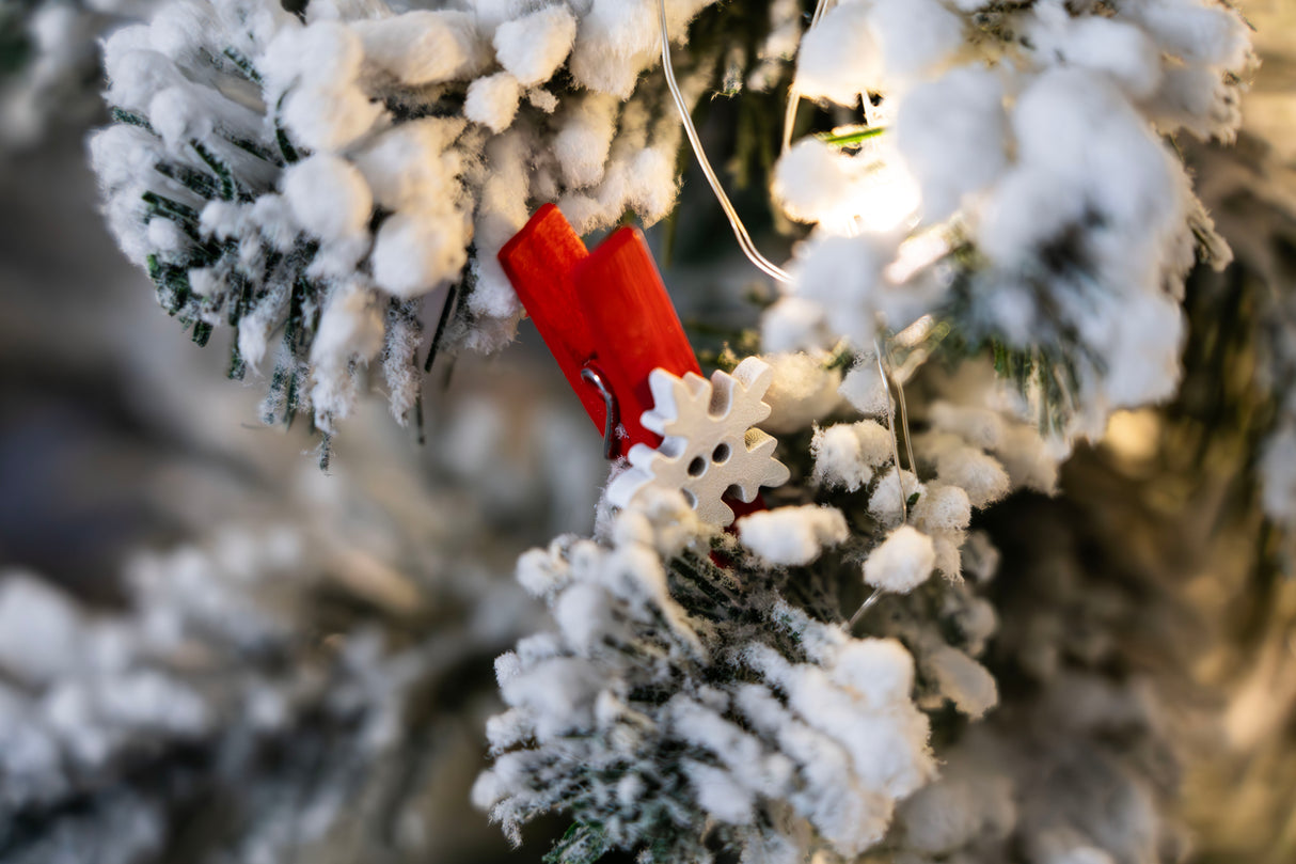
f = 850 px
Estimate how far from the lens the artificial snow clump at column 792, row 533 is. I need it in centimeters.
8.5 centimeters.

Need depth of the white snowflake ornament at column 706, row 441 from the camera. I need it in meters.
0.097 meters.

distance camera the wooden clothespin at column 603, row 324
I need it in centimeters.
9.6 centimeters.

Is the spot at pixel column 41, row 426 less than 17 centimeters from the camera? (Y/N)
Y.

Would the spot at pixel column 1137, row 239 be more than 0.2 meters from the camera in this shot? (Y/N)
N.

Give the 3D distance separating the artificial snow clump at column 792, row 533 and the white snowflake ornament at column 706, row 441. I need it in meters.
0.017 meters.

